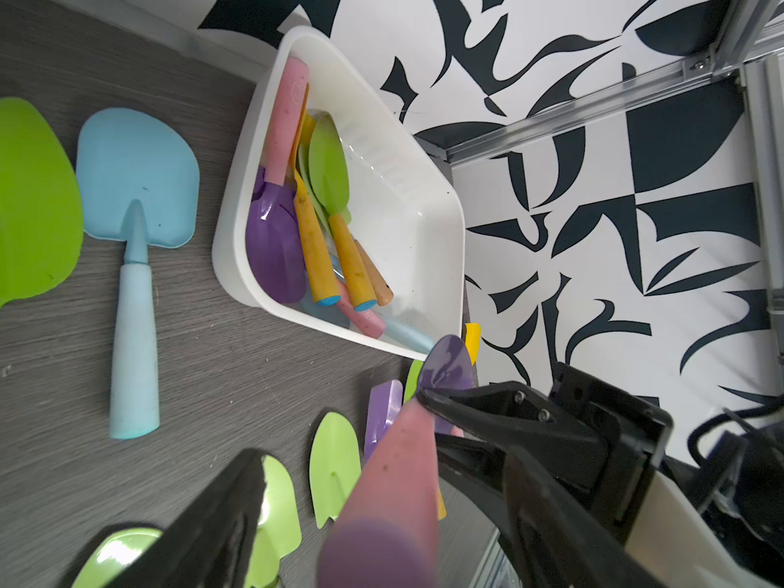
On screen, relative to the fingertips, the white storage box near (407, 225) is higher.
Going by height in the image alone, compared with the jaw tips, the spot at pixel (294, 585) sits lower.
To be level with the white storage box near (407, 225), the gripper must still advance 16.8 inches.
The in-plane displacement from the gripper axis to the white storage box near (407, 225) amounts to 1.9 inches right and 2.6 inches down.
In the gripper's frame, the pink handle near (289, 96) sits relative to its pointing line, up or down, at 3.7 inches up.
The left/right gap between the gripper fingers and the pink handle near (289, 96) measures 2.9 inches left.
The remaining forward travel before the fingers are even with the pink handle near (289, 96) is 10.1 inches.
